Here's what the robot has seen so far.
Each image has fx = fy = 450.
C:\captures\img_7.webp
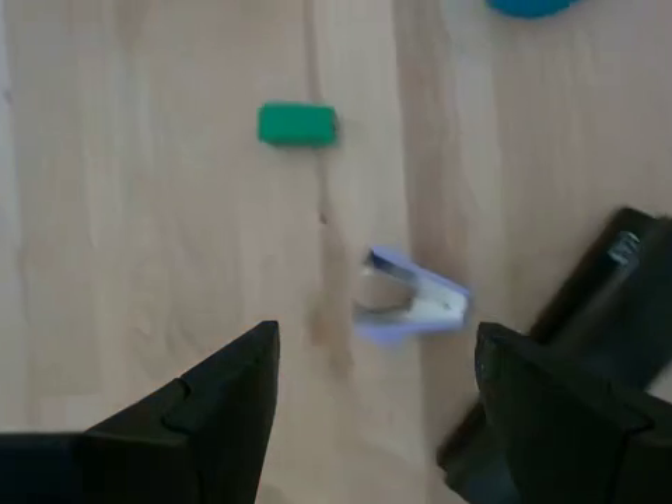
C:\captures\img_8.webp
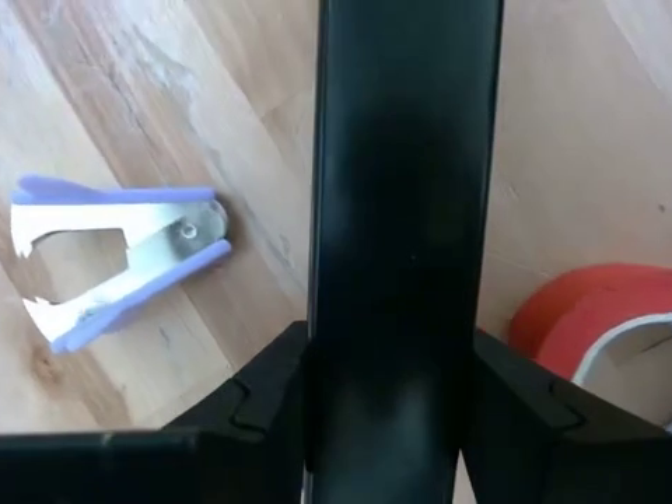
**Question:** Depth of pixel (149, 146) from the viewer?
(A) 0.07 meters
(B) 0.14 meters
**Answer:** B

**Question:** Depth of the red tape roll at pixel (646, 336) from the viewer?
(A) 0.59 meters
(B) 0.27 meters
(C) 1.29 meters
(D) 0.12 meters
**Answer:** D

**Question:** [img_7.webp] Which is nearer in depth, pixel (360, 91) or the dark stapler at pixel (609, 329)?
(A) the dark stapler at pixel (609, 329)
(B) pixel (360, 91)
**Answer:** A

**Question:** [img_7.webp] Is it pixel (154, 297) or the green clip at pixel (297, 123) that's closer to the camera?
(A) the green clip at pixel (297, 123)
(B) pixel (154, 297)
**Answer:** A

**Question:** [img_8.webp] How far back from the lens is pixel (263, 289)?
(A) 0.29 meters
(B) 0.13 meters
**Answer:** B

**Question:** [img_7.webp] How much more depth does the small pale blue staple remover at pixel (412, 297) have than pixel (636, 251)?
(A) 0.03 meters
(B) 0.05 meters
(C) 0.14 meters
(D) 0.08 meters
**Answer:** B

